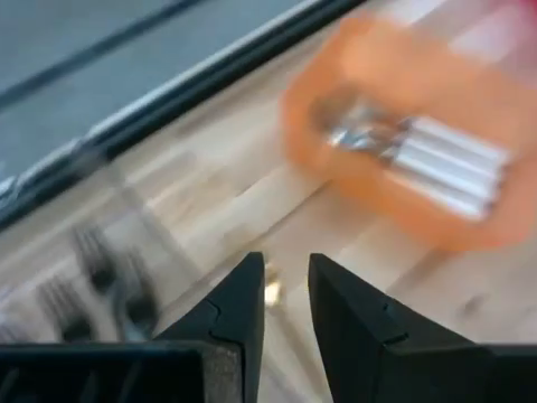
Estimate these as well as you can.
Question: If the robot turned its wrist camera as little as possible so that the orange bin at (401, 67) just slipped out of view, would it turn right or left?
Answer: left

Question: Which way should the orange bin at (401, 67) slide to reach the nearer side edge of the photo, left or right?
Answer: right

